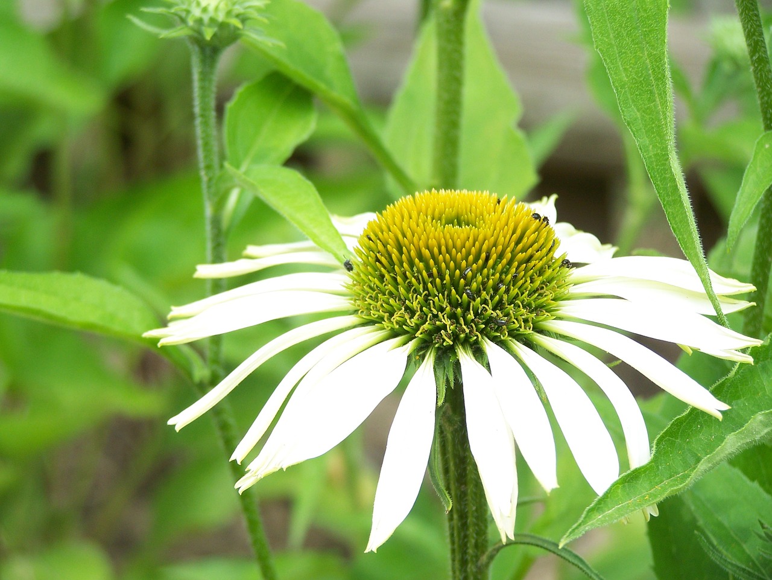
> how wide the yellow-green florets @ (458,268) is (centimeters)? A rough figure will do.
Approximately 4 centimeters.
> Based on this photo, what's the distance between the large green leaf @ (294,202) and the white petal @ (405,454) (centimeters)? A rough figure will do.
Approximately 5 centimeters.
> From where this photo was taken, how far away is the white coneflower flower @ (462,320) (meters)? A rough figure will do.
Approximately 0.20 meters.
